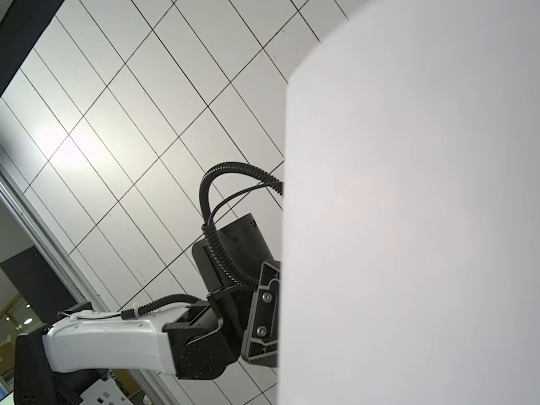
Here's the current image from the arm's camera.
Q: Could you estimate how far the surface at (108, 402) is from the camera? Measure in centimeters.
A: 42.2 centimeters
Q: what depth is the surface at (200, 326) at
Measure in centimeters.
A: 33.8 centimeters
Q: Depth of the surface at (117, 11) from the viewer? Measure in centimeters.
A: 69.4 centimeters
Q: What's the range from the camera to the surface at (214, 283)? Measure in centimeters.
A: 33.7 centimeters
Q: Tell me the distance between the camera and the surface at (91, 171). Measure in centimeters.
A: 74.8 centimeters
Q: From this vantage point, how far off is the surface at (52, 73)? Measure in centimeters.
A: 74.9 centimeters
Q: Report the depth value at the surface at (142, 386). Measure in centimeters.
A: 74.6 centimeters
